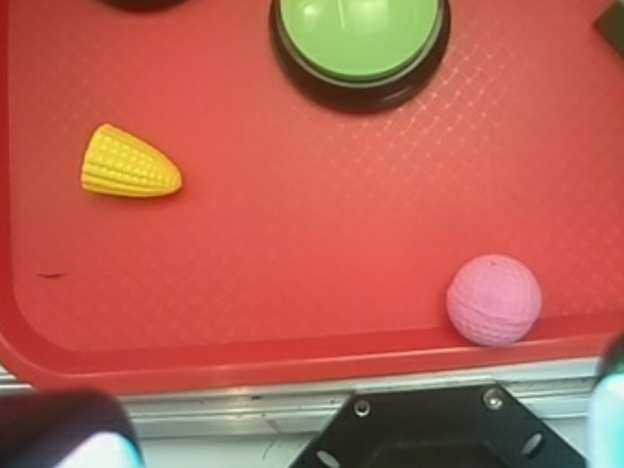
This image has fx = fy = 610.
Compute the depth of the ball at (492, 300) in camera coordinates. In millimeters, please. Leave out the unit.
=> 278
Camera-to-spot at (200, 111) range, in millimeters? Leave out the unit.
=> 318
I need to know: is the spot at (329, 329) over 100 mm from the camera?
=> yes
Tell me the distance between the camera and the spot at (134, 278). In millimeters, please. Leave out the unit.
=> 319
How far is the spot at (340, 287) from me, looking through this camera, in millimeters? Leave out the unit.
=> 308
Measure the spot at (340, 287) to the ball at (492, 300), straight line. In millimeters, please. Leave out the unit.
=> 76
